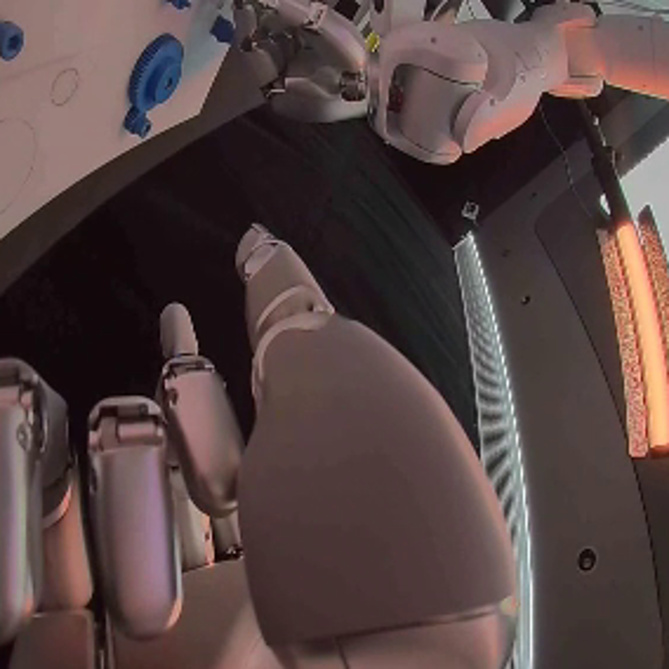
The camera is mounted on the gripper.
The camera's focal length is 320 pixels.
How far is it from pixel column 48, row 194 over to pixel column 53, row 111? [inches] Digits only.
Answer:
2.7
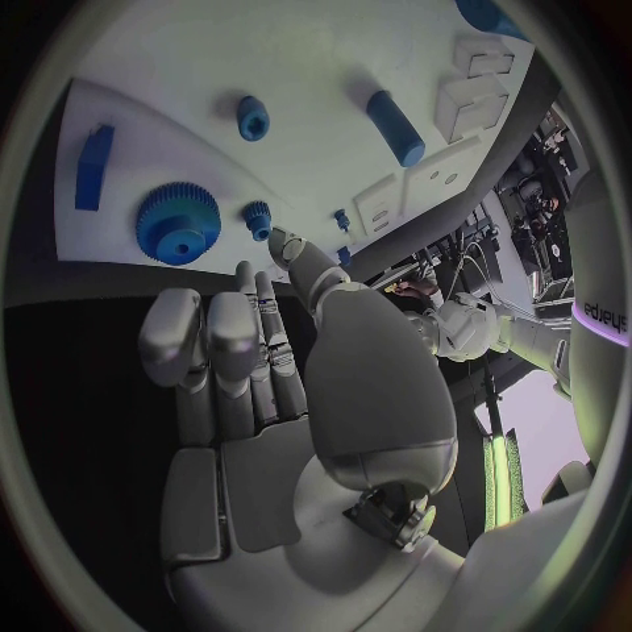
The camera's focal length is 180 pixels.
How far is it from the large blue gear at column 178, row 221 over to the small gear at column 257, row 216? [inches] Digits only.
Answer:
2.4
